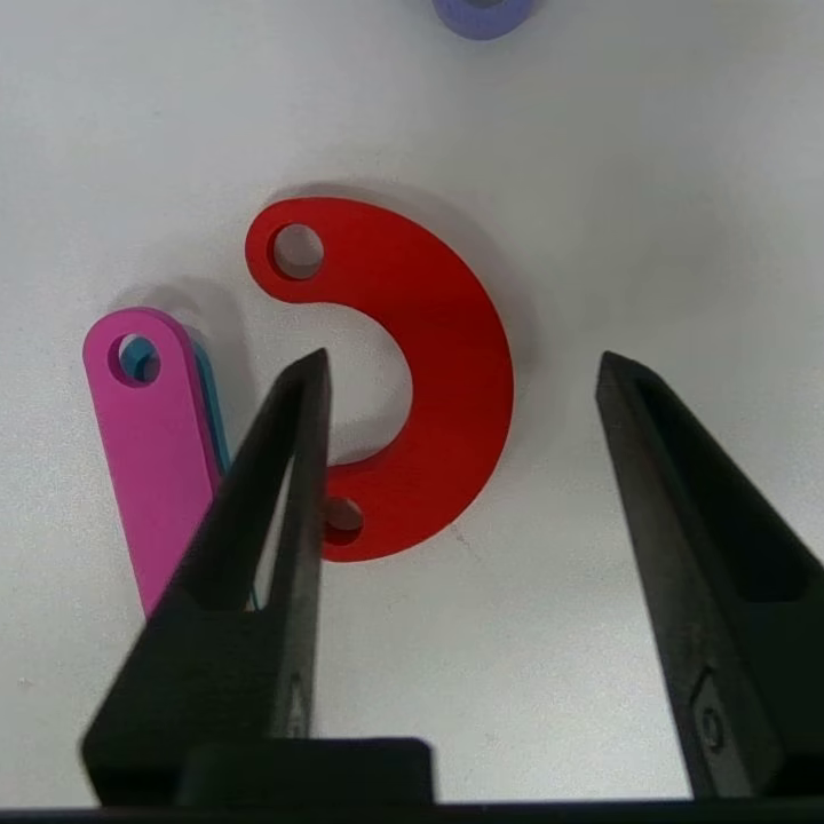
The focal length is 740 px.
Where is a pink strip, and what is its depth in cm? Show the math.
Position in the image: (148, 413)
Endpoints: (109, 468), (212, 445)
Size in pixels = √((212 - 109)² + (468 - 445)²) = 106 px
Physical size ≈ 2.1 cm
Distance from the camera = focal length · physical size / size in pixels = 740 · 2.1 / 106 = 14.7 cm
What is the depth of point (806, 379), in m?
0.132
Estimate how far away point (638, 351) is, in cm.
13.4
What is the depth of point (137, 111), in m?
0.132
